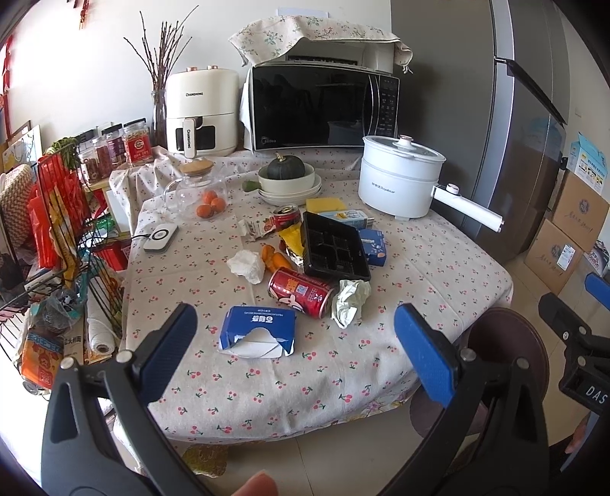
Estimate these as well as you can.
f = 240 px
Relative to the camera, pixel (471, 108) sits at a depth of 18 inches.
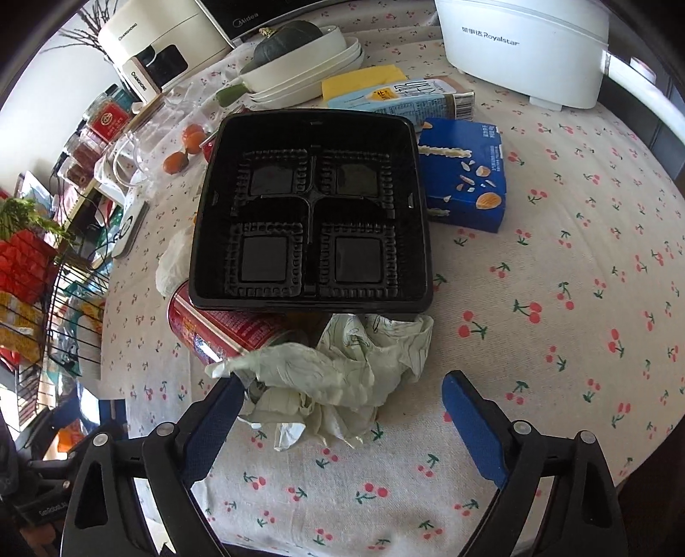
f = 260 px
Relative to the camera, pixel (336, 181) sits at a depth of 5 inches.
